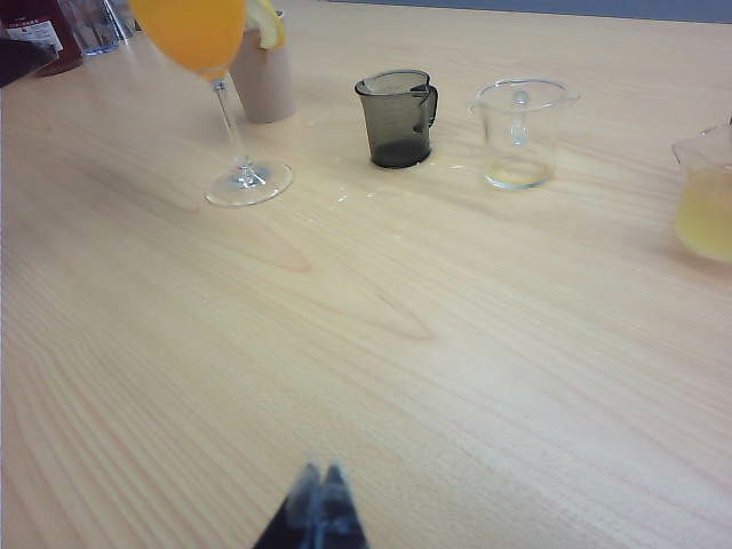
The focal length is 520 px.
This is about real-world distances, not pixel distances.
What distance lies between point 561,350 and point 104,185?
0.424m

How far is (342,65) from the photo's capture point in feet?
2.156

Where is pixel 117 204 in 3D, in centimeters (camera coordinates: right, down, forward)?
(-21.9, -5.9, 44.7)

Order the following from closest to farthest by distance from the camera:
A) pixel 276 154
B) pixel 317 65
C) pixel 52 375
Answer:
1. pixel 52 375
2. pixel 276 154
3. pixel 317 65

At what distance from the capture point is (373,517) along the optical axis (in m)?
0.204

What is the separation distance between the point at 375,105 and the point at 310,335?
0.199 meters

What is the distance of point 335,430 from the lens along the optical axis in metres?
0.237

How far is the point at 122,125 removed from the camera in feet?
1.975

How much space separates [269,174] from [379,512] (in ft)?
1.023

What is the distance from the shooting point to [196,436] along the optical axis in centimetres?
24.6

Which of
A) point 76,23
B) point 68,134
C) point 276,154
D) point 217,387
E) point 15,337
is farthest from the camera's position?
point 76,23

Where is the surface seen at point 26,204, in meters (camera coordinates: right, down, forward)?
(-0.314, -0.062, 0.474)

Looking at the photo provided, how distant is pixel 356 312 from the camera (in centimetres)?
29.6

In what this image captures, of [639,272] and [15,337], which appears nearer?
[639,272]

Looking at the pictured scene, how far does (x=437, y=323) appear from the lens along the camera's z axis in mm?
281

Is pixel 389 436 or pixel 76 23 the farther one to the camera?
pixel 76 23

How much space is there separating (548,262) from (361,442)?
0.155 meters

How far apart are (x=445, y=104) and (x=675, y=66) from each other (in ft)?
0.732

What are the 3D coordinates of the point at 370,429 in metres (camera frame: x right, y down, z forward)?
(-0.001, 0.071, 0.234)

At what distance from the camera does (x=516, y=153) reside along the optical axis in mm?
414

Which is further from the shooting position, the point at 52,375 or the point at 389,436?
the point at 52,375

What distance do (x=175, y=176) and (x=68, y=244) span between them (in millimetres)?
111

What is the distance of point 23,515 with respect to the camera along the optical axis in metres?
0.226
